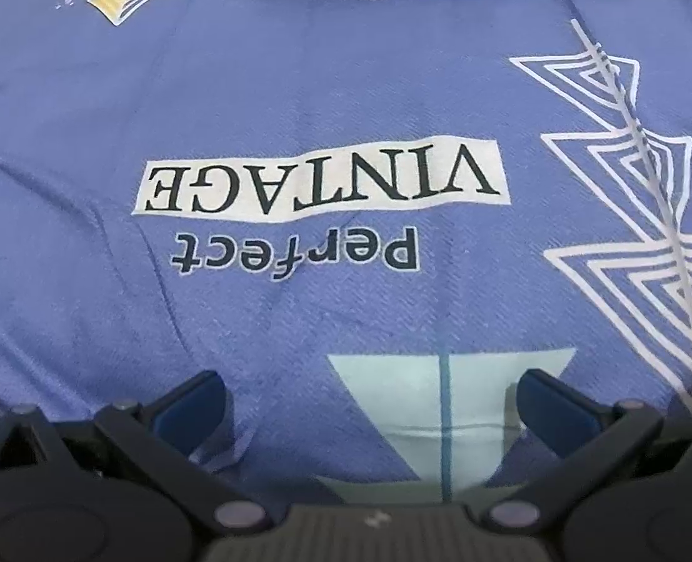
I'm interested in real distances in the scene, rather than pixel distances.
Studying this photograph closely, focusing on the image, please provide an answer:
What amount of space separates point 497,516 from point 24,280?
22.7cm

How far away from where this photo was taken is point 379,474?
145mm

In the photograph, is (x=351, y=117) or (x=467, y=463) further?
(x=351, y=117)

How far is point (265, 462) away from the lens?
151 millimetres

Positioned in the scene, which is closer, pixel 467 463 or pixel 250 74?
pixel 467 463

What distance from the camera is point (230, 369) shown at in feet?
0.543

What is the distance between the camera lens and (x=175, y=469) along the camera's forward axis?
0.236ft

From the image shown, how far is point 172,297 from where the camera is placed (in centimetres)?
18.0

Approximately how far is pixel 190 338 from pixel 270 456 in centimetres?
5.5

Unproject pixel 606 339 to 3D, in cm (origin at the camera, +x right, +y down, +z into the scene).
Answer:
(9.6, 2.2, 15.2)

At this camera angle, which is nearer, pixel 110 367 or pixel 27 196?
pixel 110 367

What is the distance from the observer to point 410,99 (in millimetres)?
212

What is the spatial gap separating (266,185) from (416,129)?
0.237 feet

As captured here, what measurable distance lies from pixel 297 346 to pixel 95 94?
20.9cm

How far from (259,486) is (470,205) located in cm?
13.5

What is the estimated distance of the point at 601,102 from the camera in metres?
0.197

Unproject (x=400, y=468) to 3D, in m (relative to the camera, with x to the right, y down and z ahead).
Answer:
(0.017, 0.062, 0.145)

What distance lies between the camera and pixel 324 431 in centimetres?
15.3

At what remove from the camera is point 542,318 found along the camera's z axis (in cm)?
15.9

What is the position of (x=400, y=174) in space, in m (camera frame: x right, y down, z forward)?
(0.023, -0.045, 0.193)

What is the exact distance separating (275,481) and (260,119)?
0.538 feet

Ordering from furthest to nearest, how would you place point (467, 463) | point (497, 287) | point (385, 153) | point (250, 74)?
1. point (250, 74)
2. point (385, 153)
3. point (497, 287)
4. point (467, 463)

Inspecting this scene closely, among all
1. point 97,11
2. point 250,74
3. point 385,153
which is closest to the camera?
point 385,153
